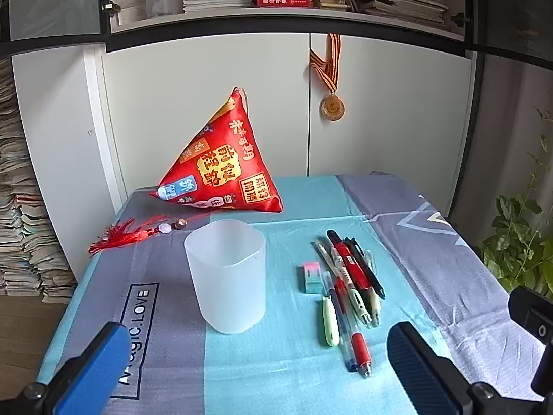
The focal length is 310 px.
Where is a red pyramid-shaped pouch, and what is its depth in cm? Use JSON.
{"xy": [221, 169], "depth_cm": 45.0}
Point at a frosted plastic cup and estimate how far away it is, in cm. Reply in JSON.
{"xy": [224, 251], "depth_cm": 31.9}
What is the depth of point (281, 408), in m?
0.237
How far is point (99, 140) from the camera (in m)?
0.671
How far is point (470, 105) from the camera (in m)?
0.746
